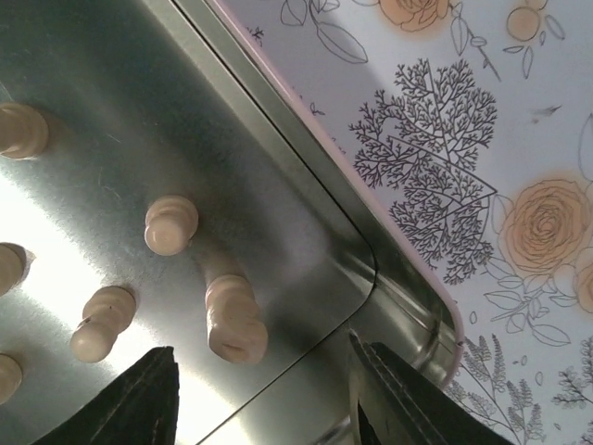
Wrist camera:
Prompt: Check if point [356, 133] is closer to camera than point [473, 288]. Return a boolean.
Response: true

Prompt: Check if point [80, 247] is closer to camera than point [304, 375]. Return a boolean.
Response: true

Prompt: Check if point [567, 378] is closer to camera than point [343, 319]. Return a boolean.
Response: false

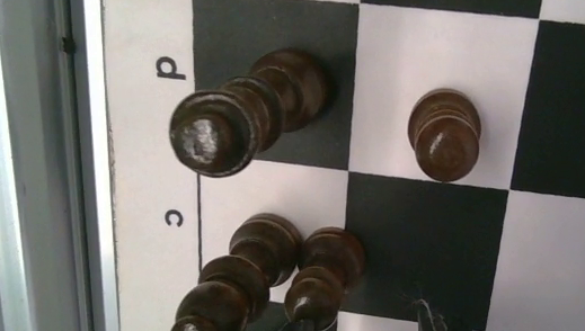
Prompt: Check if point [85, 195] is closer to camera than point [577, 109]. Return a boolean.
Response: false

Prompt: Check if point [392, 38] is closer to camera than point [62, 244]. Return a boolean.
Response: true

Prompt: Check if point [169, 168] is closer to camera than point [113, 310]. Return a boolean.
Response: true

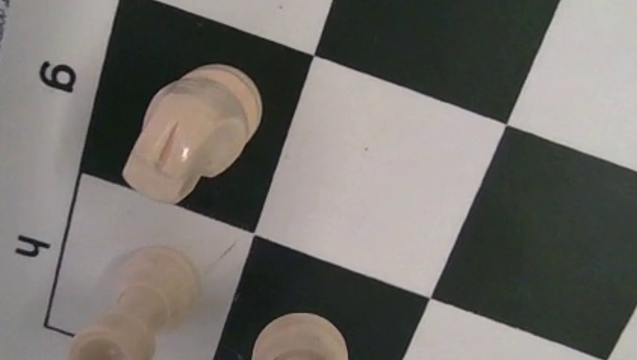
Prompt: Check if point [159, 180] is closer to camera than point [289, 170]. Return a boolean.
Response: true

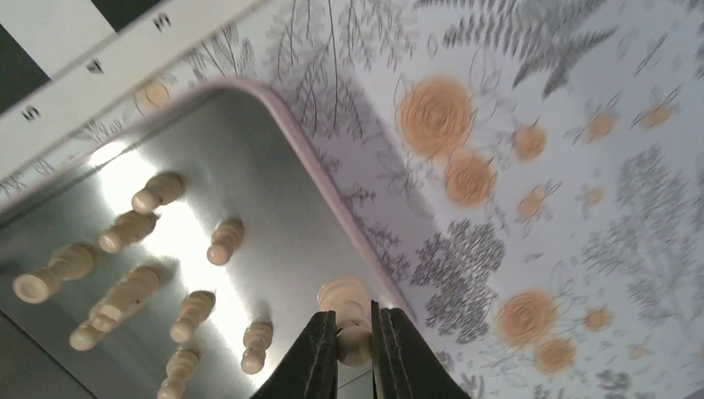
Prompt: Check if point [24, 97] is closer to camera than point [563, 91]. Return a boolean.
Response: true

